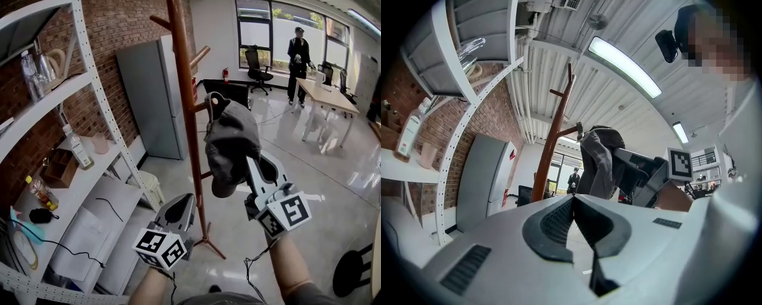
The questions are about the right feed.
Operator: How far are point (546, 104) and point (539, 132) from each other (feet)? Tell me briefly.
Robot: I'd say 5.5 ft.
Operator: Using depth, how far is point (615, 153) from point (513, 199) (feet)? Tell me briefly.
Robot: Looks like 13.2 ft.
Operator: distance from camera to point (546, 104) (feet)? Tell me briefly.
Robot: 7.2 ft.
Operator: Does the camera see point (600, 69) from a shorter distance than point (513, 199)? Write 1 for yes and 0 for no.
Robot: 1
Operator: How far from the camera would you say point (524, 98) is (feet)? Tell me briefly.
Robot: The depth is 5.4 ft.
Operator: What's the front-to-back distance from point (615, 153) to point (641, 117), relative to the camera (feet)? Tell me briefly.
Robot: Estimated 5.4 ft.
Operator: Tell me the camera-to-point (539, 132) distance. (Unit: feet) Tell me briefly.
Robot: Close to 12.0 ft.
